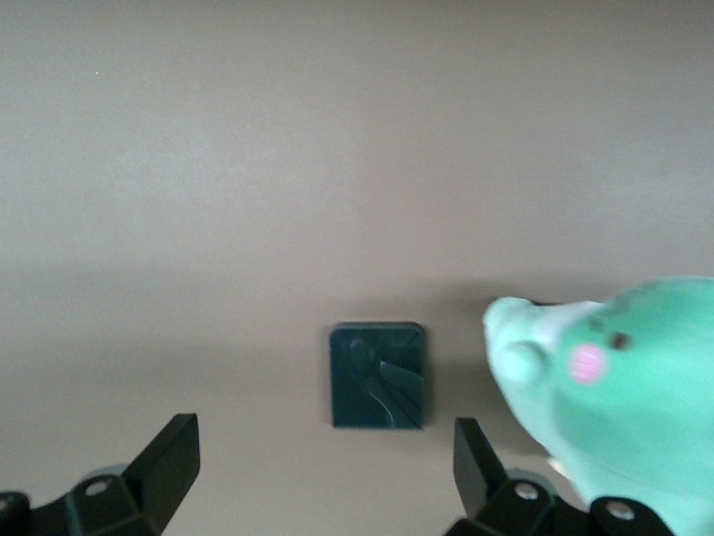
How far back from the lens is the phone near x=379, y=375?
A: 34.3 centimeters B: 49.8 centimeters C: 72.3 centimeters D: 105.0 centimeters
A
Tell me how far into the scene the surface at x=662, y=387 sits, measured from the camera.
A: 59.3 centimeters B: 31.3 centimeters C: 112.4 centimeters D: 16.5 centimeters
D
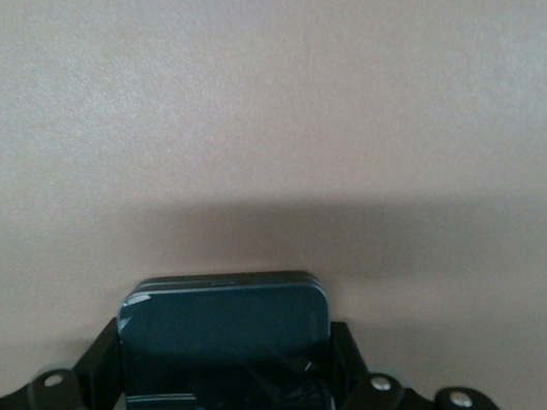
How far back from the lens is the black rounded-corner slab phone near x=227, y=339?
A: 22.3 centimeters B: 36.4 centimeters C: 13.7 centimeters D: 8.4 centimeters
C
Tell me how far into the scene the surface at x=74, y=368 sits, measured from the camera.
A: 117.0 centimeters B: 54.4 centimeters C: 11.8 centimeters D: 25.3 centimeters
C
